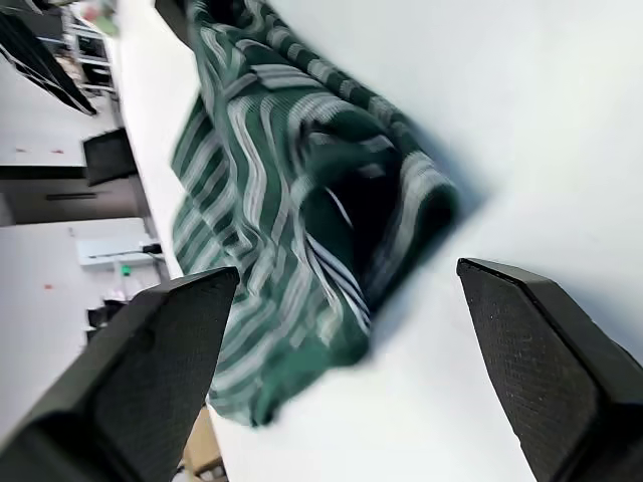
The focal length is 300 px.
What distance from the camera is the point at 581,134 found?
3.16 inches

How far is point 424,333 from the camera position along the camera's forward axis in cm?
11.8

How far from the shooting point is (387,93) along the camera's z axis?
0.117 meters

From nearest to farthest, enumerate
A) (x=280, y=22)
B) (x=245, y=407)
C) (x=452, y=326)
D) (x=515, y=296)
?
(x=515, y=296) < (x=452, y=326) < (x=280, y=22) < (x=245, y=407)

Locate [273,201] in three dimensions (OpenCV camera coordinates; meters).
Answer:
(-0.028, -0.028, 0.150)

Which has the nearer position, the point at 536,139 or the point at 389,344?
the point at 536,139

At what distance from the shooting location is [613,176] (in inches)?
3.01

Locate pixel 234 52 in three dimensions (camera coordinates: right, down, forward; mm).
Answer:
(-47, -100, 148)

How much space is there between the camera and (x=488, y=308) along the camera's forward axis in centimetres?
8.1

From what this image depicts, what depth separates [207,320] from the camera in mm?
83

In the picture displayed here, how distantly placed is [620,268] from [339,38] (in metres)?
0.135

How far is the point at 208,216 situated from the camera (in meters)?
0.256

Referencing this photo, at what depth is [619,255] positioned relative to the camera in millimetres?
77

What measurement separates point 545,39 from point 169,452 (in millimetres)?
141

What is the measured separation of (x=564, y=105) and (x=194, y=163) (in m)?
0.252

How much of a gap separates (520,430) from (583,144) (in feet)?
0.243

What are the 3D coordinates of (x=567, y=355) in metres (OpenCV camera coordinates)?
(0.042, 0.018, 0.054)

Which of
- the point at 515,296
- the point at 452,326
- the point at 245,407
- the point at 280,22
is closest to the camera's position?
the point at 515,296

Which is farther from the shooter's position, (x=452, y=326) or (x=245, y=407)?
(x=245, y=407)

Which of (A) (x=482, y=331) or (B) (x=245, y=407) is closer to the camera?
(A) (x=482, y=331)

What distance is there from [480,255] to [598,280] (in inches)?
1.16

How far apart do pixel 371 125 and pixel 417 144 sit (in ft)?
0.059

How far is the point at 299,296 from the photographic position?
0.567 feet
